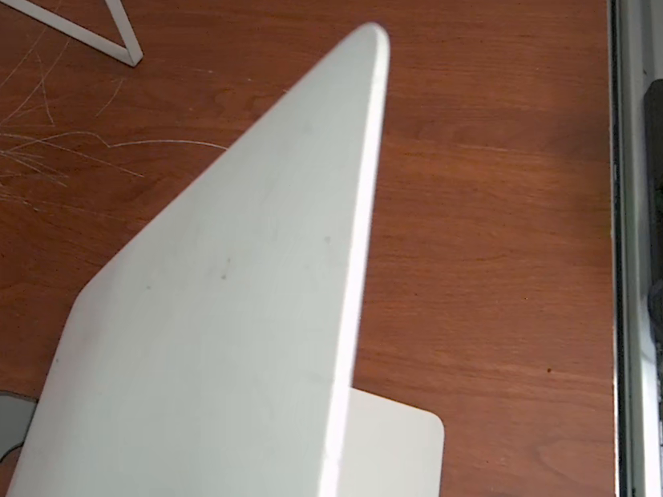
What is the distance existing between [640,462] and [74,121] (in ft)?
1.571

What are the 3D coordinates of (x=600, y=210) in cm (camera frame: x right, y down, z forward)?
(19.1, -2.3, 39.4)

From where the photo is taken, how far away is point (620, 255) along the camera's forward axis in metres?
0.385

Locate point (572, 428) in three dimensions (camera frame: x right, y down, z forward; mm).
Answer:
(148, 105, 328)

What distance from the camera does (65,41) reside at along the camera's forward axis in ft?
1.647

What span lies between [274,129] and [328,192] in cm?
3.7

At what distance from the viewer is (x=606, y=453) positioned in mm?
320

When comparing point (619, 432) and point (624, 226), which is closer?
point (619, 432)

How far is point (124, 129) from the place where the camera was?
0.454 metres

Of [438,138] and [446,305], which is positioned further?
[438,138]

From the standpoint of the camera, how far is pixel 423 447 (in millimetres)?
305

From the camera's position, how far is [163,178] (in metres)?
0.429

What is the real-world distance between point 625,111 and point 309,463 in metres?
0.444

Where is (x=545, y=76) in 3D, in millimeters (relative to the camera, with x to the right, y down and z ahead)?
(171, -126, 452)

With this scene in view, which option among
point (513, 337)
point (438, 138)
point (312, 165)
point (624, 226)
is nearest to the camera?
point (312, 165)

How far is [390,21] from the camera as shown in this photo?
491 mm

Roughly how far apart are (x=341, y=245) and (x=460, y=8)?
1.529 ft

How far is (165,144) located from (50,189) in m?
0.097

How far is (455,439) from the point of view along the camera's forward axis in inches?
12.91

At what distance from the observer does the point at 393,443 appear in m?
0.297

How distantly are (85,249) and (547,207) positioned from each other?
1.129 feet

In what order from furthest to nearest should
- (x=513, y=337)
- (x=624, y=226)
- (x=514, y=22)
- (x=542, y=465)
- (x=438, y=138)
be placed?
1. (x=514, y=22)
2. (x=438, y=138)
3. (x=624, y=226)
4. (x=513, y=337)
5. (x=542, y=465)
